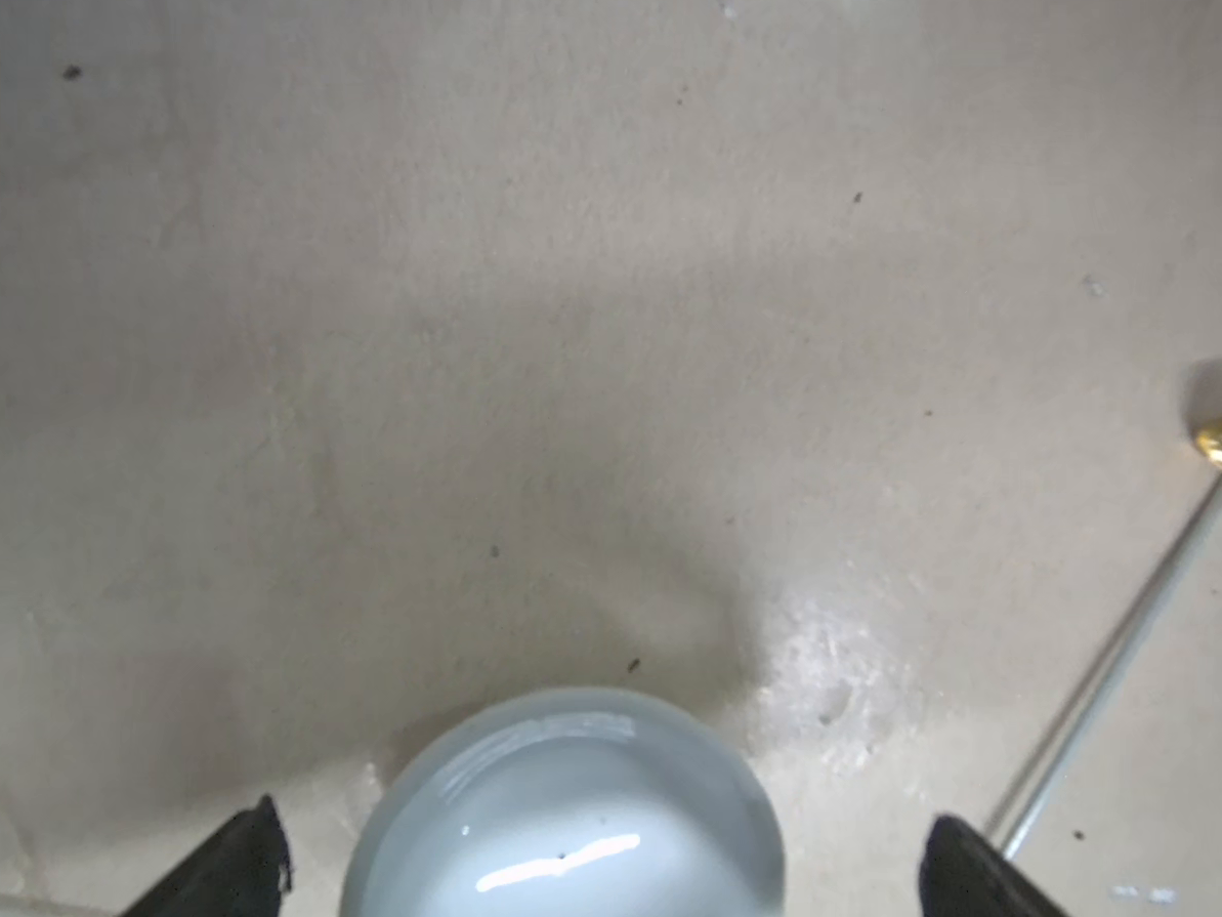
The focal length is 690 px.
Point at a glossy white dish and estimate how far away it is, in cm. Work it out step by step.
Position in the image: (560, 893)
Edge pixels: (342, 893), (784, 893)
Span in the image = 784 - 342 = 442 px
True span: about 6.8 cm
Depth = focal length * true span / span in the image = 690 * 6.8 / 442 = 10.6 cm
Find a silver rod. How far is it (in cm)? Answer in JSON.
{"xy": [1119, 658], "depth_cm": 13.2}
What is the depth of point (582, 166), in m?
0.11
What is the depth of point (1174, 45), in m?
0.12
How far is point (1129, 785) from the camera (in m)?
0.14
